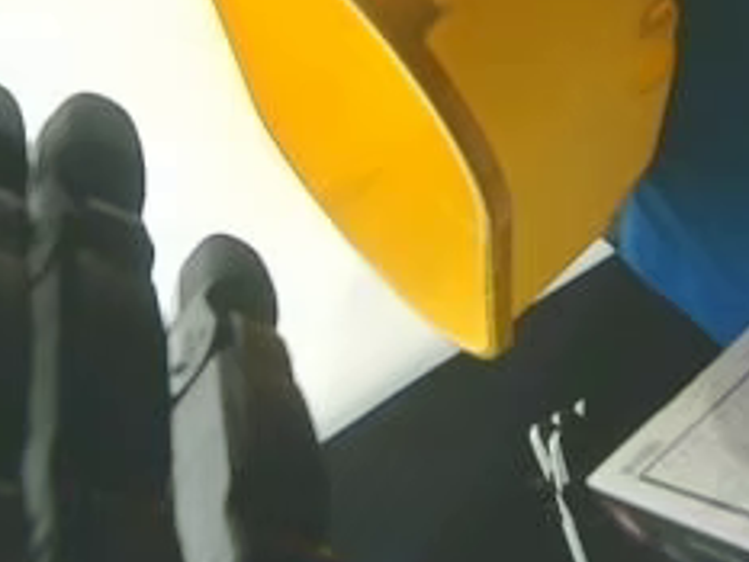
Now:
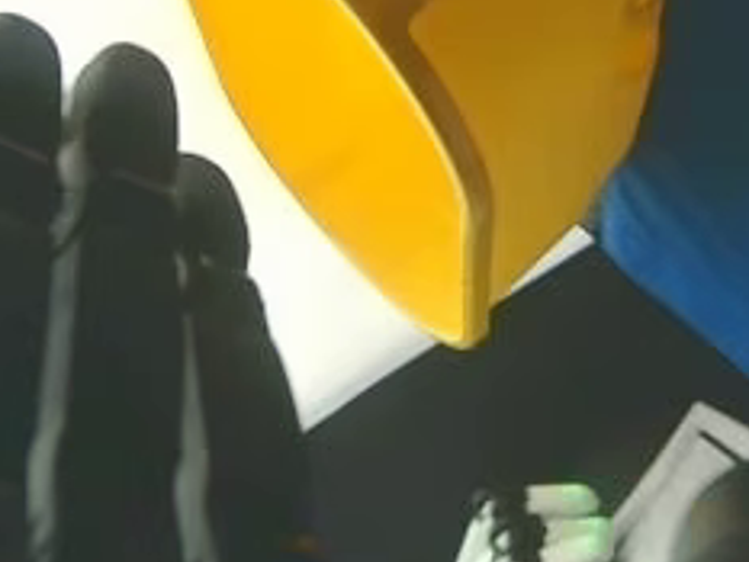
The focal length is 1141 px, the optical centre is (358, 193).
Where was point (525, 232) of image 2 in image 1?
[545, 241]
